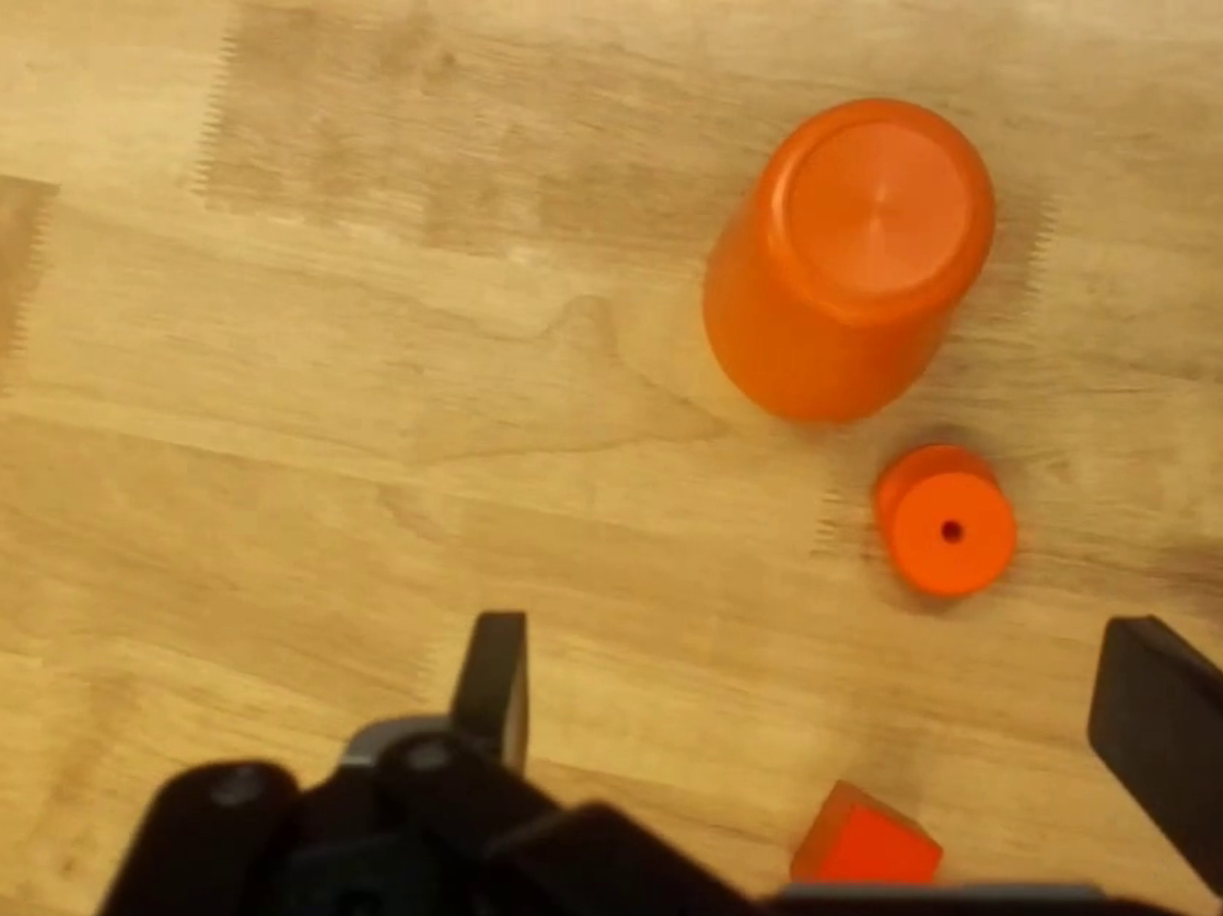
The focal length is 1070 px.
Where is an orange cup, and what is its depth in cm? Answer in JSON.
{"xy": [847, 256], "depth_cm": 25.2}
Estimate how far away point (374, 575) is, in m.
0.338
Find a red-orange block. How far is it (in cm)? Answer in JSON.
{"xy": [867, 844], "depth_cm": 29.3}
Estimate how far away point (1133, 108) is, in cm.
33.4
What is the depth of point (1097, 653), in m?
0.325
